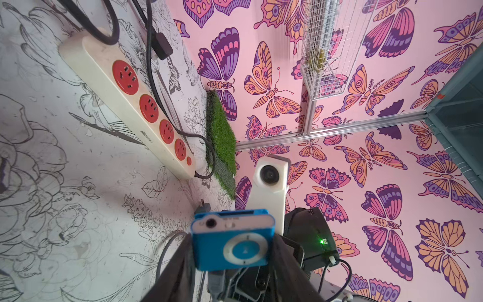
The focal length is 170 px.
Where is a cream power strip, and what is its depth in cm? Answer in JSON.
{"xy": [98, 61], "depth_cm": 16.9}
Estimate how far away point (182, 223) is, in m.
0.326
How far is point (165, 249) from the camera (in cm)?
26.7
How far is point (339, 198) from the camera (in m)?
0.735
